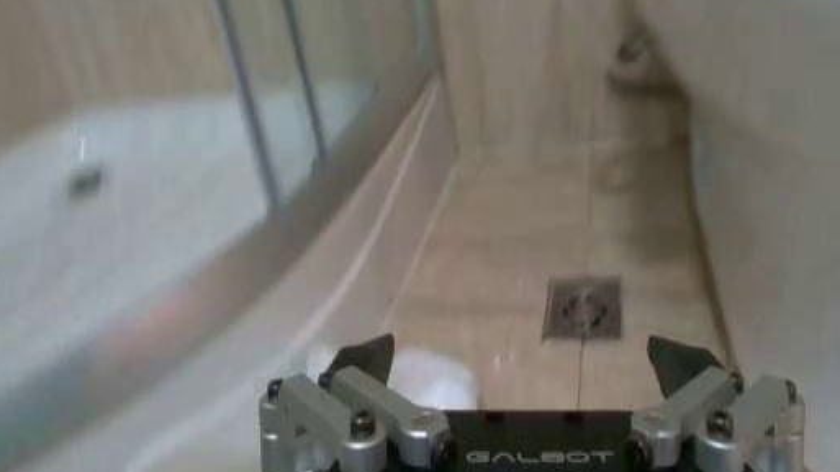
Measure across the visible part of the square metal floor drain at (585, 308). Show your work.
True size ≈ 9.4 cm
Endpoints: (547, 308), (621, 308)
Apparent size = 621 - 547 = 74 px
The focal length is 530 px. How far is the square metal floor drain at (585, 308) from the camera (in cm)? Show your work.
Distance = focal length × true size / apparent size = 530 × 9.4 / 74 = 67.3 cm
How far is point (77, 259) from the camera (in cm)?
73.0
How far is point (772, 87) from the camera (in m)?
0.326
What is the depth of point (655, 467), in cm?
12.3
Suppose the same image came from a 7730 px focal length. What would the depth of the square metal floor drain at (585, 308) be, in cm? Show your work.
Distance = focal length × true size / apparent size = 7730 × 9.4 / 74 = 981.9 cm
